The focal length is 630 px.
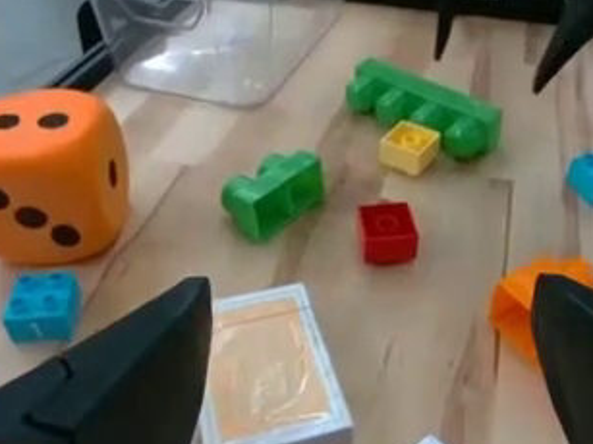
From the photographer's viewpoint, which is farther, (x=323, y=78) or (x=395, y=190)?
(x=323, y=78)

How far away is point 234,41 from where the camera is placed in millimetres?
481

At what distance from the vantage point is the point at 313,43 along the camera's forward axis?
22.98 inches

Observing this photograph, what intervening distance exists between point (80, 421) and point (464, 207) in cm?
37.8

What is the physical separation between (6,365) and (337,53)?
1.284 ft

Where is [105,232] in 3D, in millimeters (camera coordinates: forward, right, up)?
(382, -115, -6)

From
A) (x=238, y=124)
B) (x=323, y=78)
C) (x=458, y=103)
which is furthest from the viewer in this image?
(x=323, y=78)

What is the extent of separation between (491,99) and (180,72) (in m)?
0.26

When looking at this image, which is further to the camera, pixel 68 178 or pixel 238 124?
pixel 238 124

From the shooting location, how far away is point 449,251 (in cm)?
38.3

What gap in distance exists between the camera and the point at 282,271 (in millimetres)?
377

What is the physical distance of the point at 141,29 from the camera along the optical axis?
50.4 cm

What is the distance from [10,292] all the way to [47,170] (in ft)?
0.22

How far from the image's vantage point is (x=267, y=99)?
0.52m

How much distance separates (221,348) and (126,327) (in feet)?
0.76

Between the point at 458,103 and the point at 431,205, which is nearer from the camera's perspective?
the point at 431,205

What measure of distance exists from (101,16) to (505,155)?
13.43 inches

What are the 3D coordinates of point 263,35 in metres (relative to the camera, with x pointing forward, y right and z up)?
(0.481, -0.025, 0.145)

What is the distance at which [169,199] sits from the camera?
1.416 feet

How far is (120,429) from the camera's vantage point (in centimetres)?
7.1

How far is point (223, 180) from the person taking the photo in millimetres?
444

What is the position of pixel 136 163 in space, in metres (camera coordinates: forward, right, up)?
(0.464, -0.118, 0.044)

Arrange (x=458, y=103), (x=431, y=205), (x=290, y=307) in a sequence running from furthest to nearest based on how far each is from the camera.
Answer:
(x=458, y=103) → (x=431, y=205) → (x=290, y=307)
